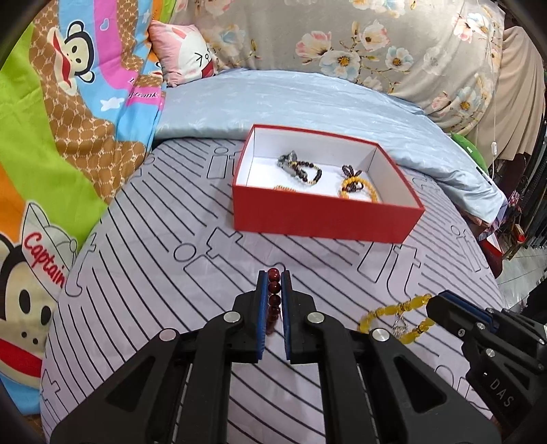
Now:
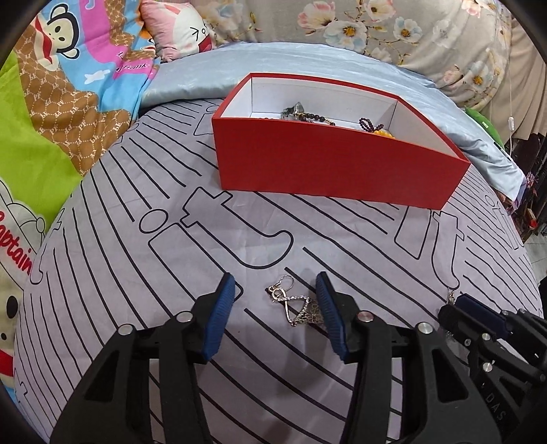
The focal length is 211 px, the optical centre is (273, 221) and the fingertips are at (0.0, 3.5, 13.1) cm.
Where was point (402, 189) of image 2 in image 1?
[368, 230]
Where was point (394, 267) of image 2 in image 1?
[356, 289]
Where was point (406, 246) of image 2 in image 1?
[366, 274]
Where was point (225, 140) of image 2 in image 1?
[240, 201]
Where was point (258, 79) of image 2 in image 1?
[260, 130]
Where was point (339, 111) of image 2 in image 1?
[327, 157]
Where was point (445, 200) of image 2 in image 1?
[406, 236]
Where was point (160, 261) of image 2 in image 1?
[194, 282]
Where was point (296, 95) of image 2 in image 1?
[291, 143]
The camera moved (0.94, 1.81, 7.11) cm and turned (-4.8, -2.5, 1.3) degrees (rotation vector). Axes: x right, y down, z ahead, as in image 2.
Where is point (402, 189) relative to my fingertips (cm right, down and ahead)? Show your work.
Same point in image 1: (368, 230)
Lens distortion: too large to triangulate
Depth by eye: about 15.8 cm
Right of the camera: about 11.3 cm
Down from the camera: about -2.9 cm
From the fingertips = (right, down, depth) - fingertips = (11.3, -2.9, 15.8) - (0.0, 3.5, 13.1) = (11.3, -6.4, 2.7) cm
Between the fingers? no
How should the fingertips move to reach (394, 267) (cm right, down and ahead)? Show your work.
Same point in image 1: (356, 289)
Lens distortion: too large to triangulate
Depth by eye: about 13.4 cm
Right of the camera: about 8.8 cm
Down from the camera: about 3.3 cm
From the fingertips = (right, down, depth) - fingertips = (8.8, 3.3, 13.4) - (0.0, 3.5, 13.1) = (8.8, -0.2, 0.3) cm
Between the fingers? no
